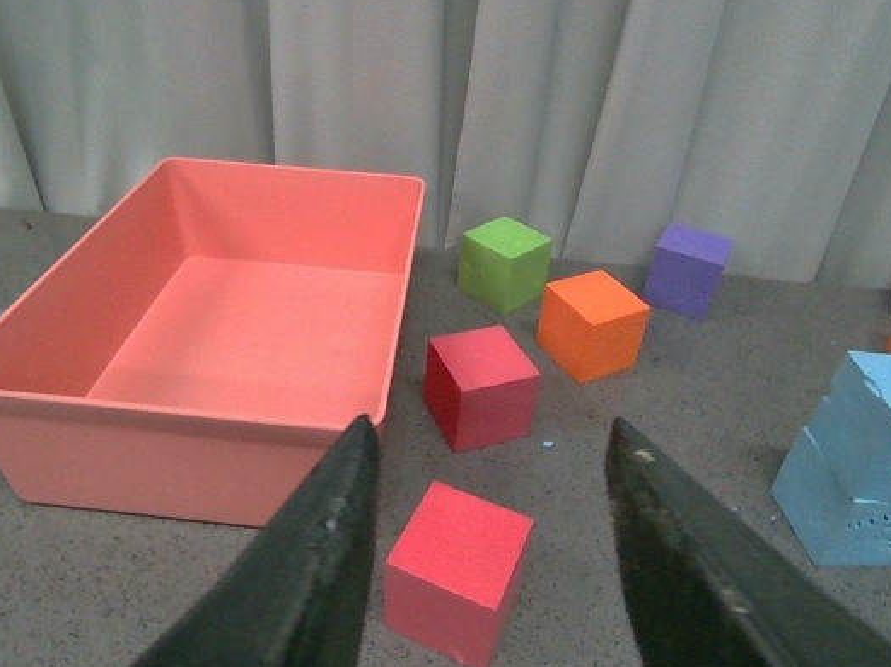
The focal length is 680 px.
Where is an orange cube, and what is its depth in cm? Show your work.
Position in the image: (594, 321)
Endpoints: (548, 286), (634, 362)
Apparent size = √((634 - 548)² + (362 - 286)²) = 115 px
Physical size ≈ 9.7 cm
Distance from the camera = focal length · physical size / apparent size = 680 · 9.7 / 115 = 57.4 cm
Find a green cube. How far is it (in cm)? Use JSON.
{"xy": [502, 253], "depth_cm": 61.7}
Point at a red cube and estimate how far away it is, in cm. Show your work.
Position in the image: (453, 568)
Endpoints: (425, 646), (483, 500)
Apparent size = √((483 - 425)² + (646 - 500)²) = 157 px
Physical size ≈ 8.1 cm
Distance from the camera = focal length · physical size / apparent size = 680 · 8.1 / 157 = 35.1 cm
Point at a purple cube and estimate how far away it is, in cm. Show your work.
Position in the image: (692, 255)
Endpoints: (674, 311), (699, 230)
Apparent size = √((699 - 674)² + (311 - 230)²) = 85 px
Physical size ≈ 8.4 cm
Distance from the camera = focal length · physical size / apparent size = 680 · 8.4 / 85 = 67.2 cm
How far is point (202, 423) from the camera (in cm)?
36.2
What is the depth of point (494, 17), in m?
0.60
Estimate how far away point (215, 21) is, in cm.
64.0
